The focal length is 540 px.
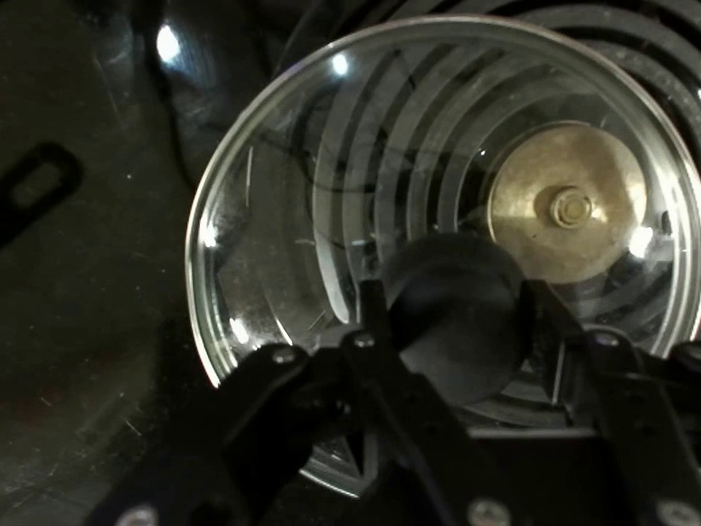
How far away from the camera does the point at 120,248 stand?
213 mm

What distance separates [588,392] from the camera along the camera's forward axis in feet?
0.370

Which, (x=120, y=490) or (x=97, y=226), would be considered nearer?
(x=120, y=490)

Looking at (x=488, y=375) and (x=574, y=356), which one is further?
(x=488, y=375)

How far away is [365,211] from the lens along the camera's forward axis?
205mm

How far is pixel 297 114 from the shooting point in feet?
0.644

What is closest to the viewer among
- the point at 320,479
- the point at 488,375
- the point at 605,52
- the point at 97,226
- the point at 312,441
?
the point at 312,441

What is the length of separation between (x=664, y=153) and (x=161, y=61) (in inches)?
7.37

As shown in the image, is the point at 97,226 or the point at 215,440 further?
the point at 97,226

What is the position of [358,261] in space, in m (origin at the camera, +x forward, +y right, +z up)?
(0.210, 0.003, 0.001)

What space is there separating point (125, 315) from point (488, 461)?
7.12 inches

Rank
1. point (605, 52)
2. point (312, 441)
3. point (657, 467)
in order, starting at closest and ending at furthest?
point (657, 467) → point (312, 441) → point (605, 52)

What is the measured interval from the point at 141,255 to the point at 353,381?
0.135 m

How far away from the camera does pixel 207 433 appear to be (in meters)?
0.094

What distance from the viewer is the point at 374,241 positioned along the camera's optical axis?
0.207 meters

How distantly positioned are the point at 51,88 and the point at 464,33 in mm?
150

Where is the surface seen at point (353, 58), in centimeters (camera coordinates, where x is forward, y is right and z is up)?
(18.8, 0.1, 7.2)

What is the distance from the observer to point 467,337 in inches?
6.10

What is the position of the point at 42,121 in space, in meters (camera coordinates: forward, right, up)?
(0.201, -0.114, 0.052)

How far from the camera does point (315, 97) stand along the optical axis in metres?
0.194

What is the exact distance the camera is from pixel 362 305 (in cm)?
15.4

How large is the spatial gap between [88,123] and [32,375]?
0.107 metres

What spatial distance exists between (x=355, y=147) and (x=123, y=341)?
0.124 meters
